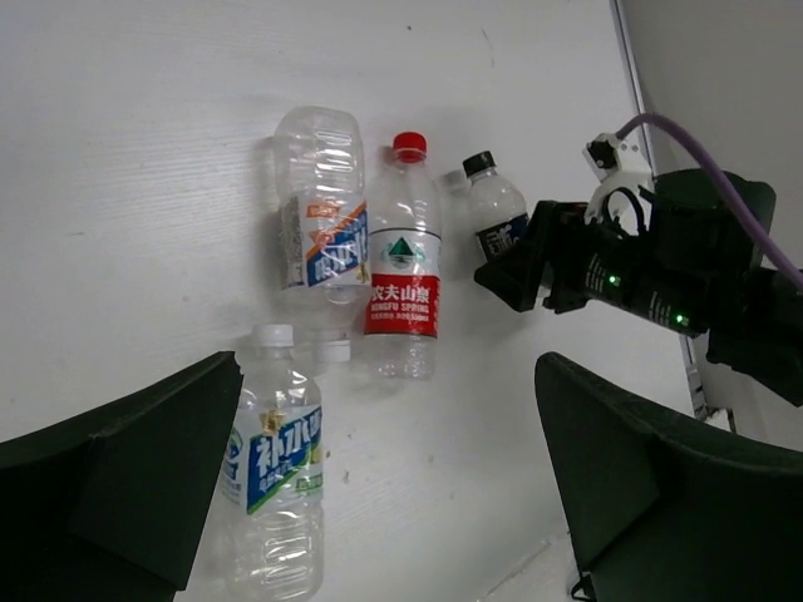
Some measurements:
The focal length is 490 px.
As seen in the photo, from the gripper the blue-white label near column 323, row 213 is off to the left.
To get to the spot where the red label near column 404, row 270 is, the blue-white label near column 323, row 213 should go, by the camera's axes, 60 millimeters right, 39 millimeters down and 43 millimeters forward.
